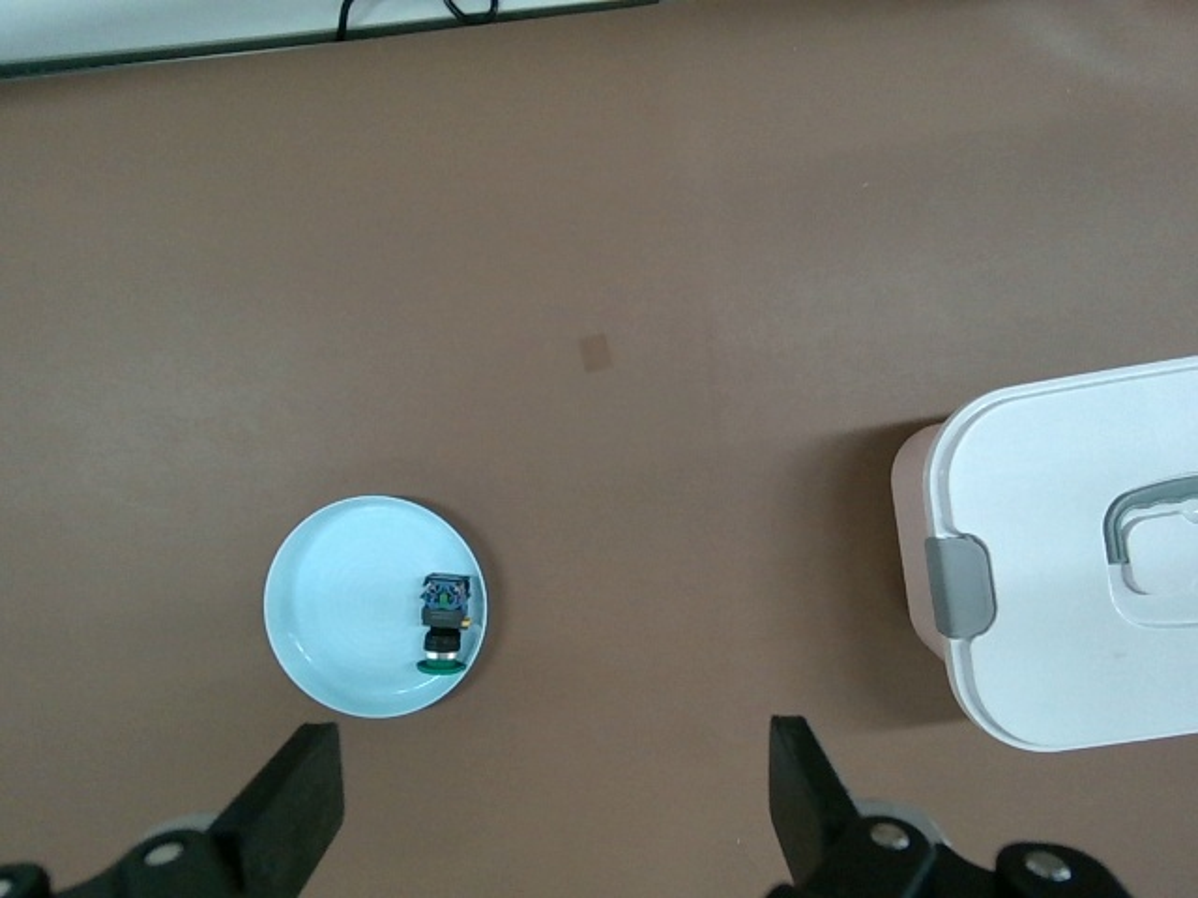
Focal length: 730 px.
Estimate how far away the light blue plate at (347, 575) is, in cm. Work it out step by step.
Real size: about 18.3 cm
Edge pixels: (375, 496), (375, 717)
Apparent size = 717 - 496 = 221 px
Distance from the camera = focal length * real size / apparent size = 730 * 18.3 / 221 = 60.4 cm
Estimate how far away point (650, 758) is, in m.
0.61
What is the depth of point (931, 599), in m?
0.47
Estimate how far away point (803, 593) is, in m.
0.61
